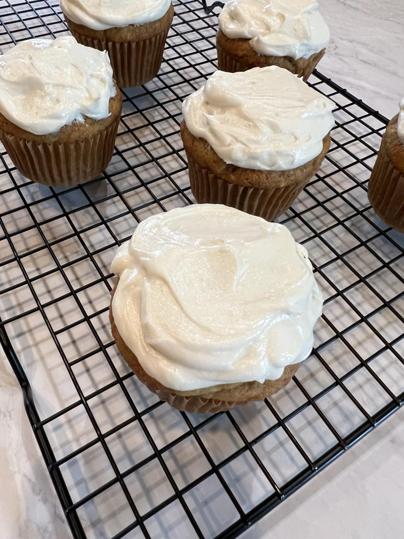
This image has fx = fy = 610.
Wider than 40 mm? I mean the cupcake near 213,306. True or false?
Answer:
true
